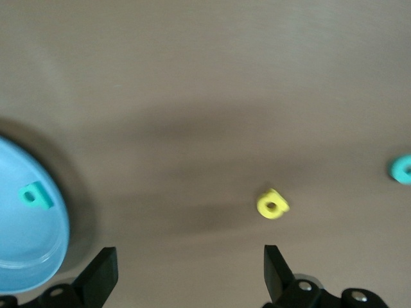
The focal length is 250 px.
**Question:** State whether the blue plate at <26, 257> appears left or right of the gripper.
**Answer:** left

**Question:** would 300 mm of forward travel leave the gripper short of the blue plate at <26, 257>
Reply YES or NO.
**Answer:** NO.

